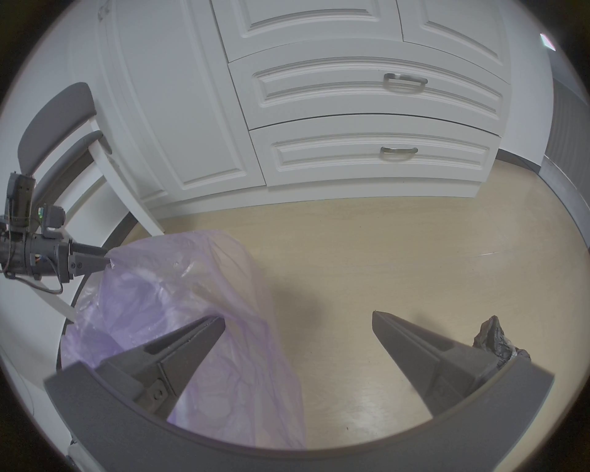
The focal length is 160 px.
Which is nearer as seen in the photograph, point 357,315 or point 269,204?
point 357,315

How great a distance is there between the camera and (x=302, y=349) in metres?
0.253

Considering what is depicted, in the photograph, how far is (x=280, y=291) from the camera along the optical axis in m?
0.344

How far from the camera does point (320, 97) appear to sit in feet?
0.965

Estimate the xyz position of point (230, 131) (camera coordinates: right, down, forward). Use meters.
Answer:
(-0.178, -0.287, 0.372)

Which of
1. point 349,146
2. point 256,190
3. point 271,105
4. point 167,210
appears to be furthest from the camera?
point 167,210

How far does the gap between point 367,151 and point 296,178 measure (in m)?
0.217

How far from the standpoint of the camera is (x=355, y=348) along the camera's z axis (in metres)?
0.236

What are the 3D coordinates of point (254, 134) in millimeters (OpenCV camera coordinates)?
(-109, -272, 376)

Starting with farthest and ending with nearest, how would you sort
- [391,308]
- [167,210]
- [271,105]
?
[167,210], [271,105], [391,308]

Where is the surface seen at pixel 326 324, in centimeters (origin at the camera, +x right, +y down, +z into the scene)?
(6.0, 16.9, 27.6)

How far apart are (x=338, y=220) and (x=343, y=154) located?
0.186 meters

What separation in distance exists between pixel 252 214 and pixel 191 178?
0.268 m

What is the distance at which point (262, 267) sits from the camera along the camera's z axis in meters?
0.395

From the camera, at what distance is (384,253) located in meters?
0.352

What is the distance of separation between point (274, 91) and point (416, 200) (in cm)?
53.0

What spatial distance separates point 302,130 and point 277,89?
0.118 metres

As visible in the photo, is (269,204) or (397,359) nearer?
(397,359)

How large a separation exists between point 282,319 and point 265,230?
0.275 metres

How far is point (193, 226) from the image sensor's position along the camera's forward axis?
590 mm

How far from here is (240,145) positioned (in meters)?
0.402

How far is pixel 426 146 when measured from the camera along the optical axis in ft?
1.069
